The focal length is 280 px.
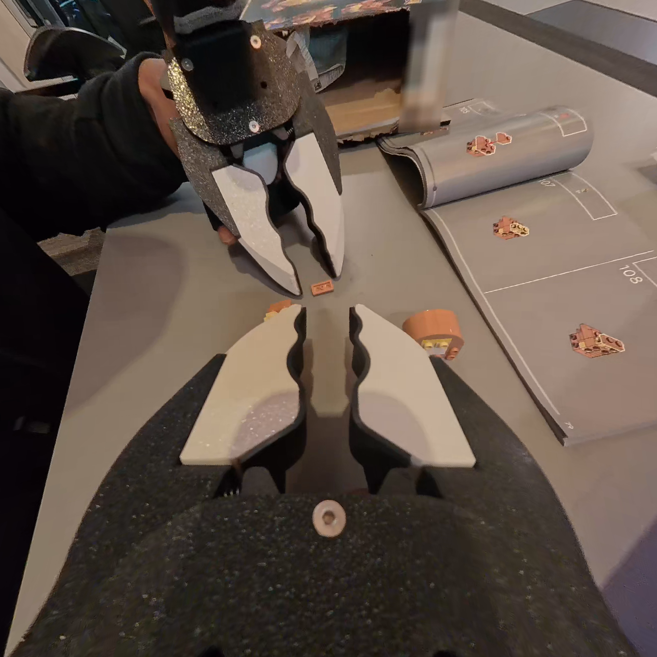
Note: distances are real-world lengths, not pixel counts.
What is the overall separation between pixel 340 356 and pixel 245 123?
15.2 centimetres

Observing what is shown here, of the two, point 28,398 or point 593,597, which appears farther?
point 28,398

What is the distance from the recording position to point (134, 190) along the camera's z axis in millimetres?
274

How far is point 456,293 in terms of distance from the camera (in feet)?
0.635

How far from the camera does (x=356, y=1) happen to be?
0.308 metres

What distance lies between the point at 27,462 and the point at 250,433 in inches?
8.09

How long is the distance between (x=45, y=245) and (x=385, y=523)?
2583 millimetres

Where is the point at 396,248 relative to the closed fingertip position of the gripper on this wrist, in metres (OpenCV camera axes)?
(0.055, -0.055, 0.078)

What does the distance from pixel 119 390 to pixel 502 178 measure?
32.9 cm

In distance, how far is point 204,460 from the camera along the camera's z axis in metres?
0.062

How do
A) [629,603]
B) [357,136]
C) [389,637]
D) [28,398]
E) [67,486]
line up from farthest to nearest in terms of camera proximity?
[357,136]
[28,398]
[67,486]
[629,603]
[389,637]

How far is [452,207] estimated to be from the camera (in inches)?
8.81

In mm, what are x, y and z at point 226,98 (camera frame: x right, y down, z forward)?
(-59, -132, 158)

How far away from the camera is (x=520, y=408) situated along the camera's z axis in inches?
5.95

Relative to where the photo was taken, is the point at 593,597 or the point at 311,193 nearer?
the point at 593,597

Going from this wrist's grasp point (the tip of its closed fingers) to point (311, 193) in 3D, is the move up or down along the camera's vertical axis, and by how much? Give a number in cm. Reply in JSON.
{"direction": "up", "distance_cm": 8.0}

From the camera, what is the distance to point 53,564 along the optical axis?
14.8 centimetres

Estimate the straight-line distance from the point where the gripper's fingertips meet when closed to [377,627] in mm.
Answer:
117

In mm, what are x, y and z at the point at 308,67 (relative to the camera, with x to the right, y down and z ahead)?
(-26, -329, 348)

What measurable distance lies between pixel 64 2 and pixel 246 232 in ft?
9.020

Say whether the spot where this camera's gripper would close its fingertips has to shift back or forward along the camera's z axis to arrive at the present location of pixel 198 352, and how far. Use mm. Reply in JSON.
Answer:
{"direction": "forward", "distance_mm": 58}

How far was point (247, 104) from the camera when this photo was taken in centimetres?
16.1

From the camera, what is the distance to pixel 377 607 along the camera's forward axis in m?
0.040

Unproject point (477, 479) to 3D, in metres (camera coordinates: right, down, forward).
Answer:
(0.032, 0.033, 0.060)

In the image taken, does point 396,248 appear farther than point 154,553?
Yes

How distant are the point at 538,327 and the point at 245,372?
17.7 centimetres

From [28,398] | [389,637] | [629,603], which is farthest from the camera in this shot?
[28,398]
